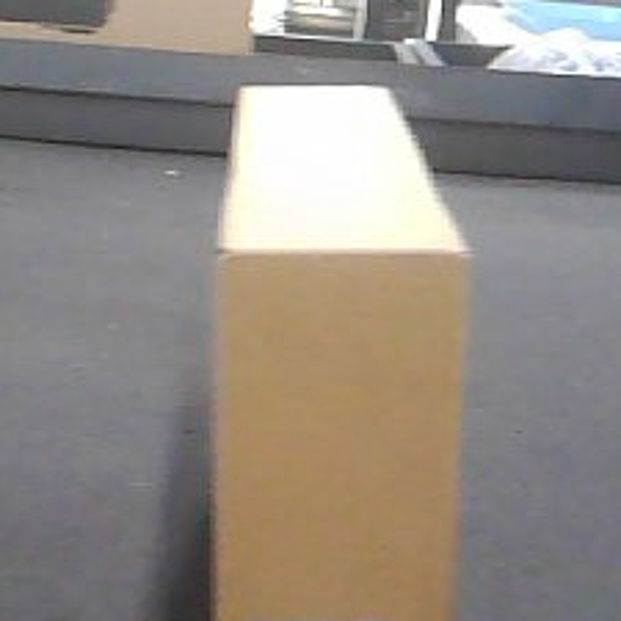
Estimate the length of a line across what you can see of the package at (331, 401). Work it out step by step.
Real size ≈ 5.4 cm
Opposite edges: (212, 395), (463, 408)
Size in pixels = √((463 - 212)² + (408 - 395)²) = 251 px
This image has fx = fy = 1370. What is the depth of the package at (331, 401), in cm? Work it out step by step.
Distance = focal length × real size / size in pixels = 1370 × 5.4 / 251 = 29.5 cm
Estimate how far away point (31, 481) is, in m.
0.512
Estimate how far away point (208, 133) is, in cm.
104.9
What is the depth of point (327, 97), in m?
0.465
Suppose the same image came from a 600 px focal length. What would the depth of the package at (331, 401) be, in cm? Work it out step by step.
Distance = focal length × real size / size in pixels = 600 × 5.4 / 251 = 12.9 cm
